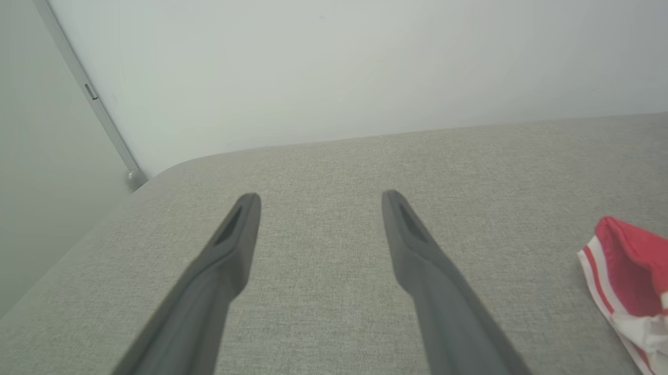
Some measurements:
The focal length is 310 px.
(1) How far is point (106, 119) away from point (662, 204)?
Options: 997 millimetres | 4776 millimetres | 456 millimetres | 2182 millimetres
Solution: 997 millimetres
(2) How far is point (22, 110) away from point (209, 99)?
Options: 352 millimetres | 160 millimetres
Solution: 352 millimetres
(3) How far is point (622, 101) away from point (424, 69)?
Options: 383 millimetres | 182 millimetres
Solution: 383 millimetres
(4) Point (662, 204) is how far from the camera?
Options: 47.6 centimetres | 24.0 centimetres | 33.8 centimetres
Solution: 24.0 centimetres
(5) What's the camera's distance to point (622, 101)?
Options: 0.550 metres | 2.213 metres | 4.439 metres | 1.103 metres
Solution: 0.550 metres
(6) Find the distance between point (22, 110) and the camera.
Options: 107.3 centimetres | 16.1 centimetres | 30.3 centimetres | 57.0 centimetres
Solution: 57.0 centimetres
